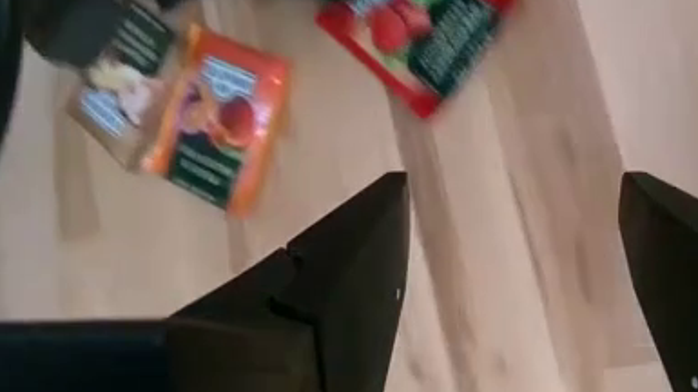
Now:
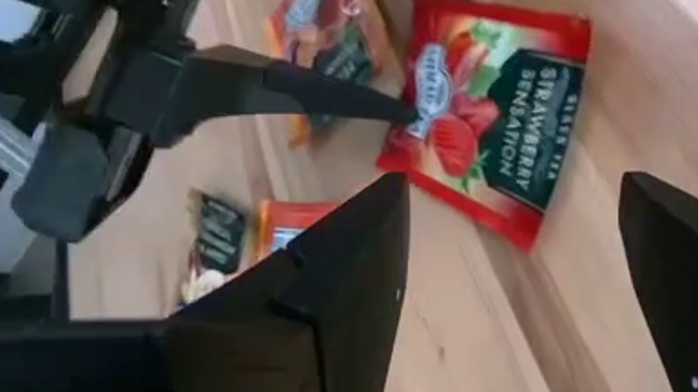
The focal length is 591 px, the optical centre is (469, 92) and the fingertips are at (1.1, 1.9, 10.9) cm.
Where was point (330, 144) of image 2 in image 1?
out of view
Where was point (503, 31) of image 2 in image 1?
out of view
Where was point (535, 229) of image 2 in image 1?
[432, 108]
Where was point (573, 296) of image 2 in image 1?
[446, 160]
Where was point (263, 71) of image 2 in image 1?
out of view
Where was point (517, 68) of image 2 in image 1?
out of view
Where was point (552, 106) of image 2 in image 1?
[469, 32]
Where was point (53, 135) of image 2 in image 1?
out of view
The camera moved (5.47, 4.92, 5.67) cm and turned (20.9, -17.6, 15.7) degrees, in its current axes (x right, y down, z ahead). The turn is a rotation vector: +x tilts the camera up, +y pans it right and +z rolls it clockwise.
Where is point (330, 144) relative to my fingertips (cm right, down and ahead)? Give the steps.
Match in image 1: out of view, so can't triangulate
Estimated depth ≈ 23.7 cm
Right of the camera = (x - centre x) * depth / focal length = (330 - 469) * 23.7 / 591 = -5.6 cm
Down from the camera = (y - centre y) * depth / focal length = (144 - 92) * 23.7 / 591 = 2.1 cm
Offset = (right, down, depth) - fingertips = (-5.6, 2.1, 23.7) - (1.1, 1.9, 10.9) = (-6.7, 0.2, 12.8) cm
Is that point where the fingertips would close? no
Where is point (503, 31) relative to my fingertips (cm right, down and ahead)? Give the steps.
Match in image 1: out of view, so can't triangulate
Estimated depth ≈ 18.9 cm
Right of the camera = (x - centre x) * depth / focal length = (503 - 469) * 18.9 / 591 = 1.1 cm
Down from the camera = (y - centre y) * depth / focal length = (31 - 92) * 18.9 / 591 = -2.0 cm
Offset = (right, down, depth) - fingertips = (1.1, -2.0, 18.9) - (1.1, 1.9, 10.9) = (0.0, -3.9, 8.0) cm
Is that point where the fingertips would close? no
